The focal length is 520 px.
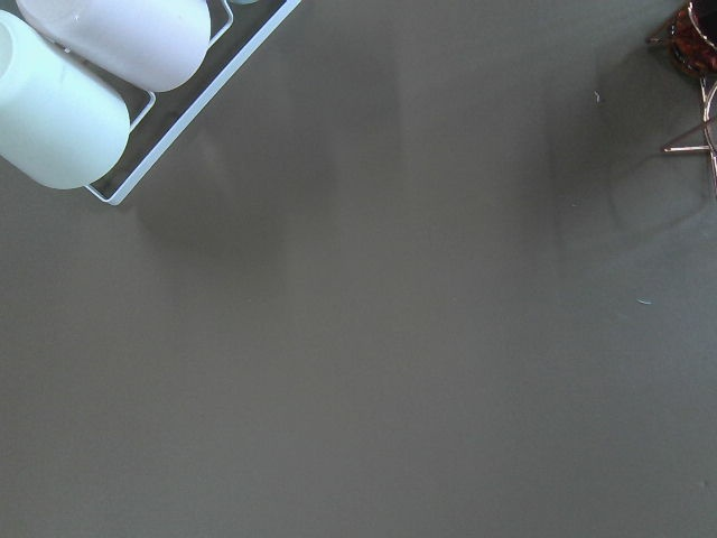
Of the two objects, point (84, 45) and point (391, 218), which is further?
point (391, 218)

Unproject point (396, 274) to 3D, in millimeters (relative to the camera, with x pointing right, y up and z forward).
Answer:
(28, -2, 404)

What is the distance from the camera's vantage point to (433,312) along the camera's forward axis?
401mm

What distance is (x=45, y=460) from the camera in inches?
15.60

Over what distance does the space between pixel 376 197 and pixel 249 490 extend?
9.57 inches

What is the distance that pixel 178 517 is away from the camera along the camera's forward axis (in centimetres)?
39.1

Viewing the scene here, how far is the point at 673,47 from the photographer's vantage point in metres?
0.401

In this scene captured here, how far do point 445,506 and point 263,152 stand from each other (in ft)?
0.998

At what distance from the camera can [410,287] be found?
403mm

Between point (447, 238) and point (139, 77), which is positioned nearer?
point (139, 77)

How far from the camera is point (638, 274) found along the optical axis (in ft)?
1.316

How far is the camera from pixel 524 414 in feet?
1.291

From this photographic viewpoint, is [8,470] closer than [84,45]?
No

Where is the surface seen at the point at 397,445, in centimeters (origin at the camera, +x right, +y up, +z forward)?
(2.9, -13.1, 39.3)

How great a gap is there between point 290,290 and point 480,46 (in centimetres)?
24.7

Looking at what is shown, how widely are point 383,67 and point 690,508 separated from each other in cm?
41.0

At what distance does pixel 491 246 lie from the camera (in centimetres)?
40.4

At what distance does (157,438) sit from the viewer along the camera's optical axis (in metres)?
0.396

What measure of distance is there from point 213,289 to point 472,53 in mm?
278

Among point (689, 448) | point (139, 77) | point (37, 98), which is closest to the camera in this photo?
point (37, 98)

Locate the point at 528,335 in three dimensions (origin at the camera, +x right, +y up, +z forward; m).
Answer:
(0.129, -0.049, 0.398)

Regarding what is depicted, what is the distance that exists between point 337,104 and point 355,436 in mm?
259

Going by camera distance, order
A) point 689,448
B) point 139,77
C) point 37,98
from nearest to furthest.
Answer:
point 37,98, point 139,77, point 689,448
